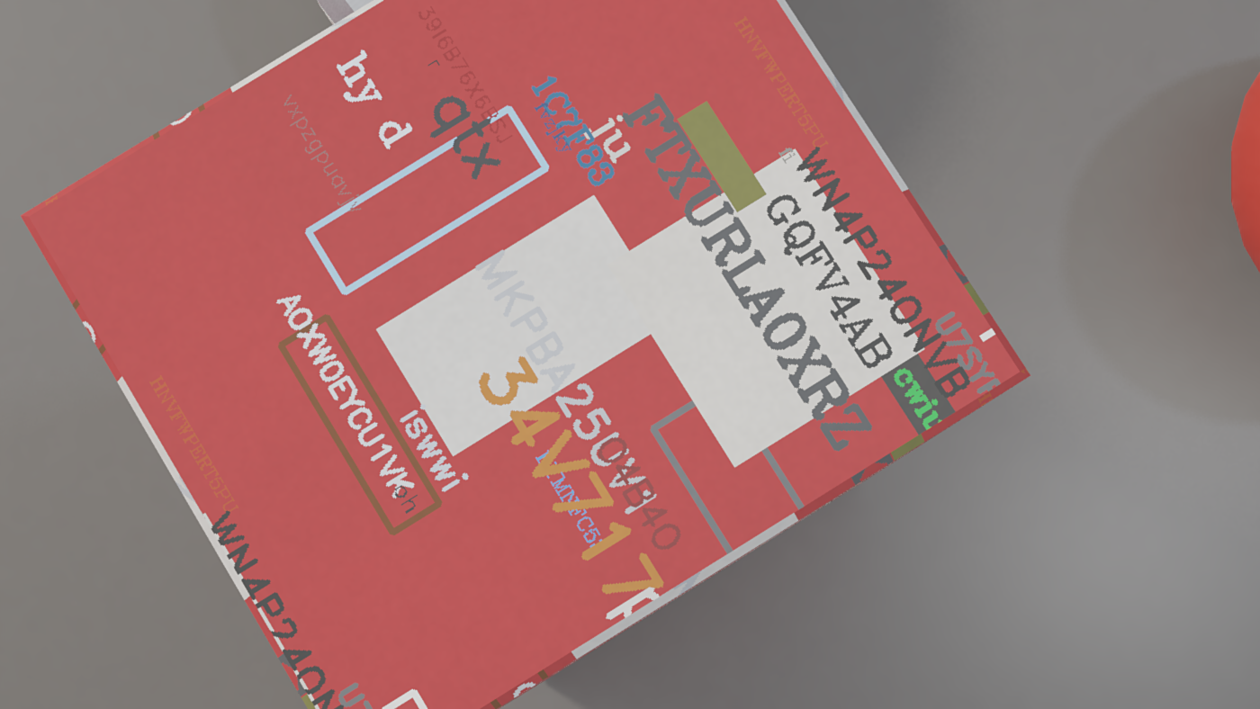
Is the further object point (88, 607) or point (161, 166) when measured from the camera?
point (88, 607)

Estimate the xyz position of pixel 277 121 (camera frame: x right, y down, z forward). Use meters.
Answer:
(-0.033, -0.022, 0.174)

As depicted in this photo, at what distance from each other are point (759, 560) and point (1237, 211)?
0.108 m

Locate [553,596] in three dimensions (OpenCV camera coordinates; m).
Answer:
(-0.007, 0.022, 0.167)

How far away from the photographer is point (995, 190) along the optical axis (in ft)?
1.182

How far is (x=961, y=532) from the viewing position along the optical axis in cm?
35.3

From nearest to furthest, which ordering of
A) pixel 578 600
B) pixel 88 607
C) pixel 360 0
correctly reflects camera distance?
pixel 578 600 → pixel 360 0 → pixel 88 607

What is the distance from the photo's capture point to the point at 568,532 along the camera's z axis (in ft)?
0.551

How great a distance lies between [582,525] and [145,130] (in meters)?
0.229

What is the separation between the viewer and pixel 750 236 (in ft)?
0.559

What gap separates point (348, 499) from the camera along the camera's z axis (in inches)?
6.66

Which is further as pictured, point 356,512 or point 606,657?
point 606,657

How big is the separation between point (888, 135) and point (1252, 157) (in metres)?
0.071

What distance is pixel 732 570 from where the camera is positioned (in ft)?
1.160

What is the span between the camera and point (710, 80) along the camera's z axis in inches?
6.79

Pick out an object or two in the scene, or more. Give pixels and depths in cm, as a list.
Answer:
- box [515, 325]: 17.0 cm

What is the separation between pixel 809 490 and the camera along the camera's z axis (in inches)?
6.59

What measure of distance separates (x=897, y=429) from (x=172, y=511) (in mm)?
223
